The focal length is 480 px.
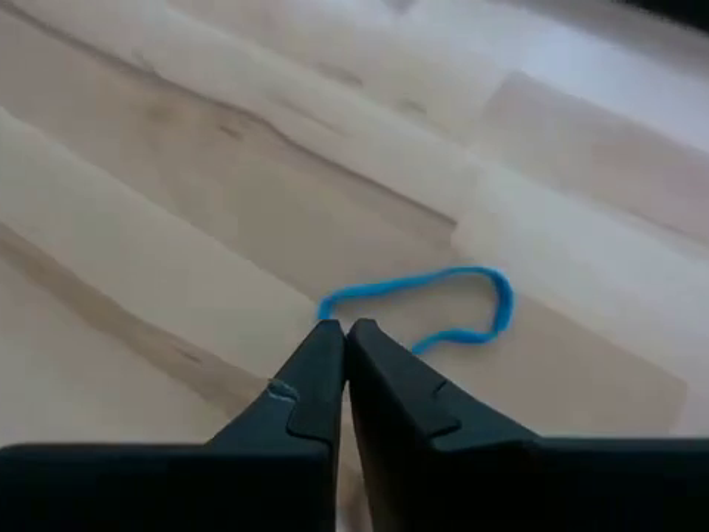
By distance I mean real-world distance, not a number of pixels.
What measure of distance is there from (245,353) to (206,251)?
1.81 inches

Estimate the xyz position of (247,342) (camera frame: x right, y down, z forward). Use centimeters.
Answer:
(-4.2, 3.0, 18.4)

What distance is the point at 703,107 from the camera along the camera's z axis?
8.26 inches

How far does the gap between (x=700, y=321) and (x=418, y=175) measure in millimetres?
115

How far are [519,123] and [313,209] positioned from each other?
9.4cm

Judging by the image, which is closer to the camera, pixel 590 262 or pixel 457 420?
pixel 457 420

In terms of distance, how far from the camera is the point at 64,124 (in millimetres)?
213

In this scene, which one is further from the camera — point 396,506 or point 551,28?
point 551,28

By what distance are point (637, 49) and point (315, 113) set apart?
14.1 centimetres

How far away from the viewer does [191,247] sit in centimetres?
19.5

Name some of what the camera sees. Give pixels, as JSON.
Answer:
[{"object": "blue band", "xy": [442, 314]}]

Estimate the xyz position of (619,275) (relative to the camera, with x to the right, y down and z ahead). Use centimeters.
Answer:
(9.9, 0.4, 19.1)

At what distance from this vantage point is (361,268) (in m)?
0.192

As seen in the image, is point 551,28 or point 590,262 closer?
point 590,262

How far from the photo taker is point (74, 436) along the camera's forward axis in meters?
0.175

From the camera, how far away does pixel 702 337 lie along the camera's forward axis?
0.604ft

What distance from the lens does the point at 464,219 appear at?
19.8 cm

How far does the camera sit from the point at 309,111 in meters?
0.212
